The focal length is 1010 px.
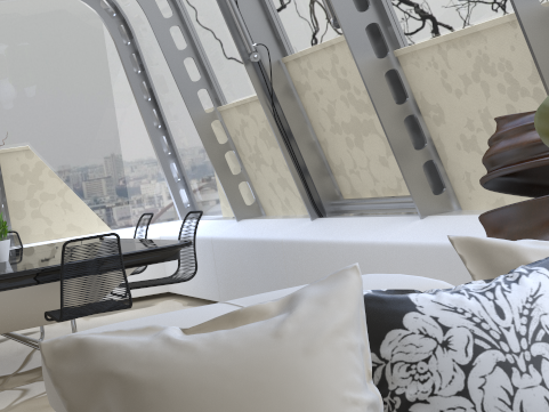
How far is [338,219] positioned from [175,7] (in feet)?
8.99

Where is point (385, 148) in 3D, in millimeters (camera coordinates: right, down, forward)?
(720, -372, 6571)

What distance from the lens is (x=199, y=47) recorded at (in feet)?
28.6

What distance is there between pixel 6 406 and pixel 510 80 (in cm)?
340

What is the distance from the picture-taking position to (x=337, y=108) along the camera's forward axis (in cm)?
689

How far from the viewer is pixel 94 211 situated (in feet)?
34.8

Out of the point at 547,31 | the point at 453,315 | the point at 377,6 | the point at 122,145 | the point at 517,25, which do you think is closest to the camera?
the point at 453,315

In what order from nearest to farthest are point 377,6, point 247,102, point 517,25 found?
point 517,25 < point 377,6 < point 247,102

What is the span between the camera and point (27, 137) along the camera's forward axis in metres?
10.2

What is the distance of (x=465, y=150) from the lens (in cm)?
578

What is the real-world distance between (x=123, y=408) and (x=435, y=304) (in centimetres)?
61

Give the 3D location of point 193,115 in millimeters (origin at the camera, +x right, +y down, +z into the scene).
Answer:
(-701, -781, 8734)

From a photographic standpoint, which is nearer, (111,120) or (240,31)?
(240,31)

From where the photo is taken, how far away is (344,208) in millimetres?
7284

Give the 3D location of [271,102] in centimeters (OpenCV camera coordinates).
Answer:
(-2, -76, 735)

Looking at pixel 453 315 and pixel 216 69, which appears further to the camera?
pixel 216 69

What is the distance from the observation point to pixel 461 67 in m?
5.45

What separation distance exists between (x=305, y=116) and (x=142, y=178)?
363 cm

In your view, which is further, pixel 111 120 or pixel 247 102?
pixel 111 120

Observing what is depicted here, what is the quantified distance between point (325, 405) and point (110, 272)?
5.11m

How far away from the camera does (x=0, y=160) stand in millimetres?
10185

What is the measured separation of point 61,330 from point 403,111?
4.28 m

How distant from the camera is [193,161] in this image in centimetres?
1018
